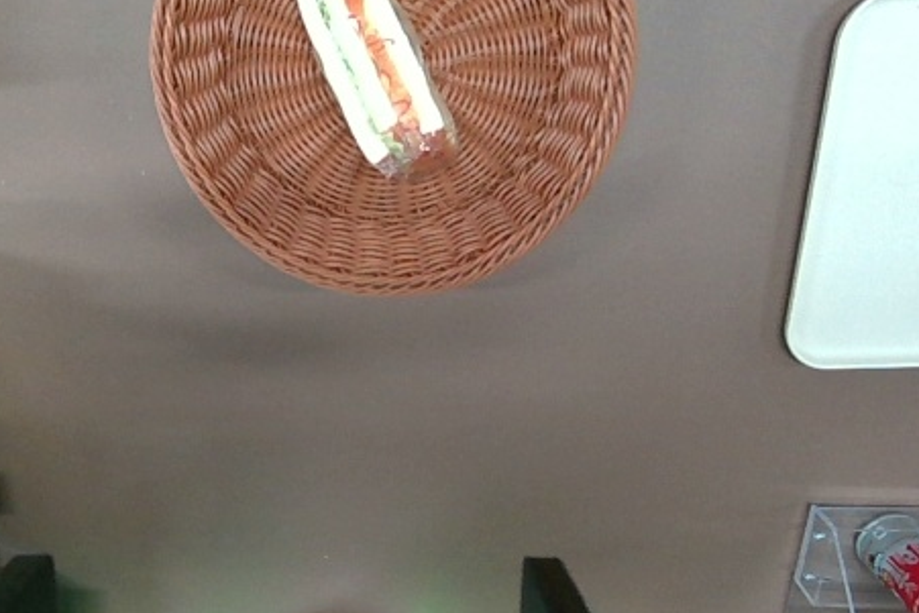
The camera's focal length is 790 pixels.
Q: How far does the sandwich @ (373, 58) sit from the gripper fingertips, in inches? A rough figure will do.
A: About 13 in
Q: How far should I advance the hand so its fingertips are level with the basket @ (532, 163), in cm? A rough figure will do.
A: About 38 cm
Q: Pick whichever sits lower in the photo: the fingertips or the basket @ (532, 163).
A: The fingertips
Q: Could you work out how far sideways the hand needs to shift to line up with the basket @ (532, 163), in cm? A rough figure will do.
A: 13 cm right
